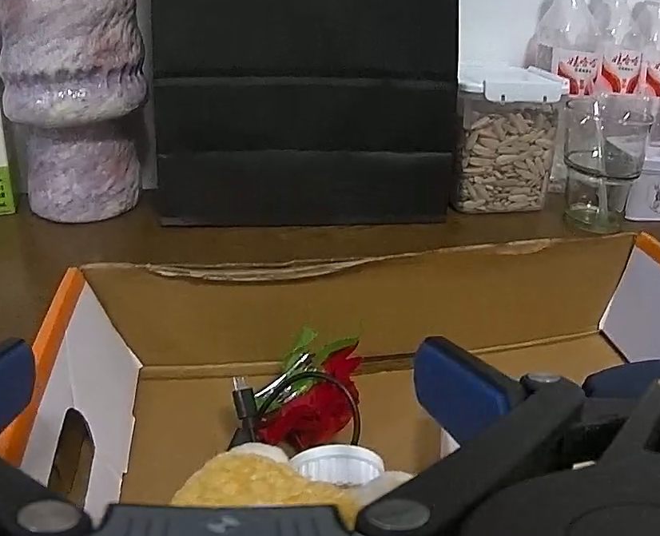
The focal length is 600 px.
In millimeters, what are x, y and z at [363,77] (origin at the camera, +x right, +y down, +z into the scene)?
(30, -153, 467)

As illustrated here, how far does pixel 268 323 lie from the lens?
31.2 cm

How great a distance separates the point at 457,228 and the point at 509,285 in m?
0.194

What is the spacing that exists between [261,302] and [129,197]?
0.269 m

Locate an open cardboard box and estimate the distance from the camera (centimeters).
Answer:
(359,308), 31.7 centimeters

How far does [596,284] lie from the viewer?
13.56 inches

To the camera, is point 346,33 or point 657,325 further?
point 346,33

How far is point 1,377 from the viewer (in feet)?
0.382

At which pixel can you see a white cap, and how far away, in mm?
(339, 460), 217 mm

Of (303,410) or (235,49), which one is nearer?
(303,410)

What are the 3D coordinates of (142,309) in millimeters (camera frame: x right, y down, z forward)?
(-95, 22, 295)

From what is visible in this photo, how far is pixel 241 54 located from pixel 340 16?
0.282 feet

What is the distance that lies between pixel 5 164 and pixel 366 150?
0.327 m

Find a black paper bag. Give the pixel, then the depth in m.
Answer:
[303, 29], 0.447 m

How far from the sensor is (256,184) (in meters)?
0.494

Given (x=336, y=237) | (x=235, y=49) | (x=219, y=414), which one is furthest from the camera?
(x=336, y=237)

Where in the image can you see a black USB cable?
[243, 400]

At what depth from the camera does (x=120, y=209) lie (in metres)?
0.512

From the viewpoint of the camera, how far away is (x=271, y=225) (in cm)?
50.9

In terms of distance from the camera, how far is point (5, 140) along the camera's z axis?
478 millimetres

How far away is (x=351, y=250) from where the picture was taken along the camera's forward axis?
0.474 m

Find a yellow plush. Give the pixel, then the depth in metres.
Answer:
(255,480), 0.181 metres
